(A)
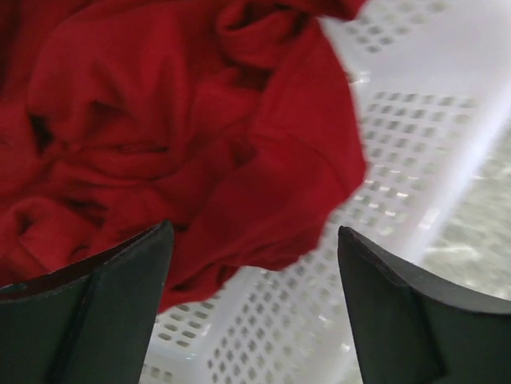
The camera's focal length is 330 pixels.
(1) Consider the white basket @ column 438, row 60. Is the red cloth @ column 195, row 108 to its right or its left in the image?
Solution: left
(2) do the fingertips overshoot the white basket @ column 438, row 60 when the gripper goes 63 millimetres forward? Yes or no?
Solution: no
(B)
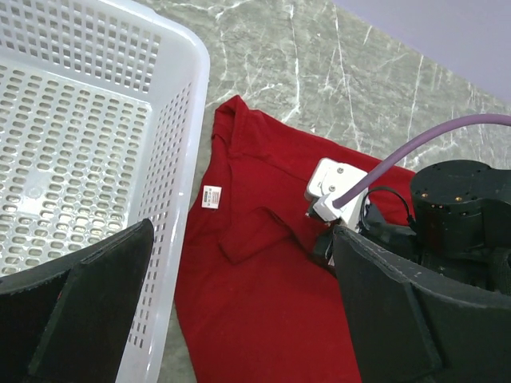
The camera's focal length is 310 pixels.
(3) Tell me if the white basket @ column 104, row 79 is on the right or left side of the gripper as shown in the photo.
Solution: left
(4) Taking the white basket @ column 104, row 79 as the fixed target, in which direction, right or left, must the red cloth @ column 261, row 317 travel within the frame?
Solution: left
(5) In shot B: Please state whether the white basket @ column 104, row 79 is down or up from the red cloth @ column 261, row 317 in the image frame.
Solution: up
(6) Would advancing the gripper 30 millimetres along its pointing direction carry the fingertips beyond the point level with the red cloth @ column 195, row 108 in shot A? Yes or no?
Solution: no
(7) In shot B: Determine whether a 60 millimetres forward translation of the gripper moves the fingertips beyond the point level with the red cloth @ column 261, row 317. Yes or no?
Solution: yes
